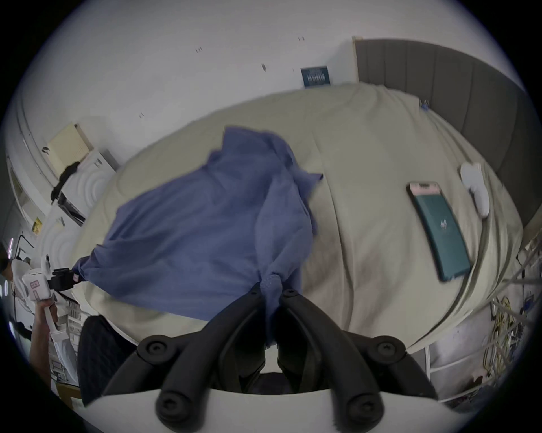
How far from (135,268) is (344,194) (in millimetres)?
385

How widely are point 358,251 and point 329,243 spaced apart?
0.037m

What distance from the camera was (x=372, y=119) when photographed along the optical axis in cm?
31.9

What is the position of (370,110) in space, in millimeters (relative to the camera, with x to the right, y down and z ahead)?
(297, -319, 347)

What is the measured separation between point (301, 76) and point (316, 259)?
111.1 cm

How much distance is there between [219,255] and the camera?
7.95 inches

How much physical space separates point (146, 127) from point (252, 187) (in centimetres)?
133.5

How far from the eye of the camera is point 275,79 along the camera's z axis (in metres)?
0.772

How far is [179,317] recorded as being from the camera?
0.552 feet

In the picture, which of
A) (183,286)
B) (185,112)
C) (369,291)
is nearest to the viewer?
(369,291)

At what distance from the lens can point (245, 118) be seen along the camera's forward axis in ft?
1.741

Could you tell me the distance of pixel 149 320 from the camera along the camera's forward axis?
17.0cm

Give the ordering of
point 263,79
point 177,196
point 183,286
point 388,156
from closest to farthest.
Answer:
point 183,286 → point 388,156 → point 177,196 → point 263,79

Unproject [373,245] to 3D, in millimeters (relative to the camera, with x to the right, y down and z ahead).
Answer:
(125, 36, 168)

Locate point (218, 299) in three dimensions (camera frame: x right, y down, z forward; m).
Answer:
(-0.063, 0.099, 0.169)

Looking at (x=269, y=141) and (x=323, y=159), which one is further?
(x=269, y=141)

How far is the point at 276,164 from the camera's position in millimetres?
276

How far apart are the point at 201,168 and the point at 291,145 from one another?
218mm

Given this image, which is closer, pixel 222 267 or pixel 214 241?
pixel 222 267

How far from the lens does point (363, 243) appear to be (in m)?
0.174

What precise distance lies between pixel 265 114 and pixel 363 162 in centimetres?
41.5

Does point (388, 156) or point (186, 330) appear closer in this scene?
point (186, 330)

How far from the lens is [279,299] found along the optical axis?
84mm
